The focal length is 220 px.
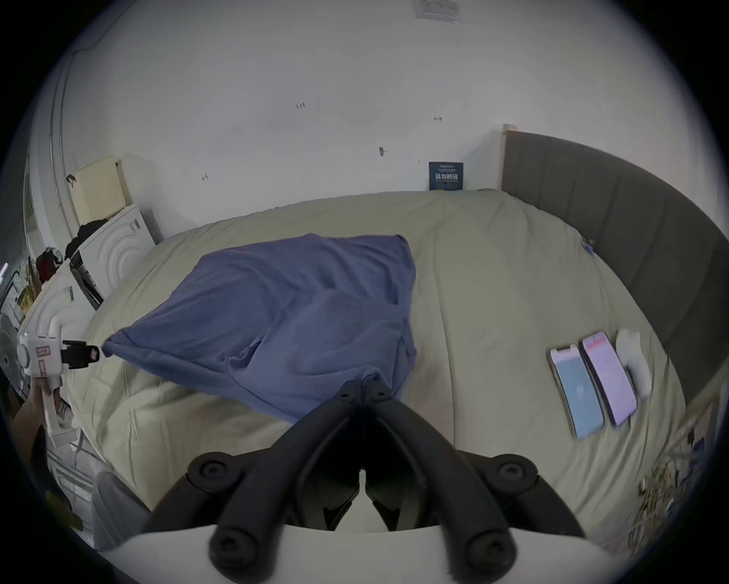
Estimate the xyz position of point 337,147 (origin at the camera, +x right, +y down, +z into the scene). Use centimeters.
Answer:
(-12.5, -66.7, 84.4)

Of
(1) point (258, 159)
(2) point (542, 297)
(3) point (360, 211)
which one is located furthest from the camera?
(1) point (258, 159)

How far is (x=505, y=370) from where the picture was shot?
236mm

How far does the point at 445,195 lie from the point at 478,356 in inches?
28.56

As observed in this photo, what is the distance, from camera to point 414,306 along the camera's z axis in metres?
0.341

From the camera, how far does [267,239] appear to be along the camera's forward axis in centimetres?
61.8

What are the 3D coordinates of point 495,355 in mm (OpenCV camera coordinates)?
(180, 88, 255)

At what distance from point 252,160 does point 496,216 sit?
1105 millimetres

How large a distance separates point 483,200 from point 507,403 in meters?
0.724

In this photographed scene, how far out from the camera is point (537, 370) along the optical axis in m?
0.223

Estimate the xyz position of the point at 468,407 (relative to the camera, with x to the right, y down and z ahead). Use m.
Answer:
(0.122, 0.136, 0.213)

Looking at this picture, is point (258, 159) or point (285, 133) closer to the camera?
point (285, 133)

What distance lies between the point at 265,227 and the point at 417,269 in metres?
0.586

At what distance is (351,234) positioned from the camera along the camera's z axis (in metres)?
0.557

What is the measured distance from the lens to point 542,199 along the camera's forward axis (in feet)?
1.773

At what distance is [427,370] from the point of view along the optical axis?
0.258 m

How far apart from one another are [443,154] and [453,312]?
0.890 m

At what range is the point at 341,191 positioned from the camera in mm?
983

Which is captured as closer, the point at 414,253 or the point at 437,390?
the point at 437,390

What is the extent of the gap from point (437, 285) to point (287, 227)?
1.741ft

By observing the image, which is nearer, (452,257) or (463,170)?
(452,257)

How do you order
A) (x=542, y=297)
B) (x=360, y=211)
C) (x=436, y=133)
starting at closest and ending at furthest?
(x=542, y=297), (x=360, y=211), (x=436, y=133)

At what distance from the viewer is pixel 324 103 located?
0.704 metres
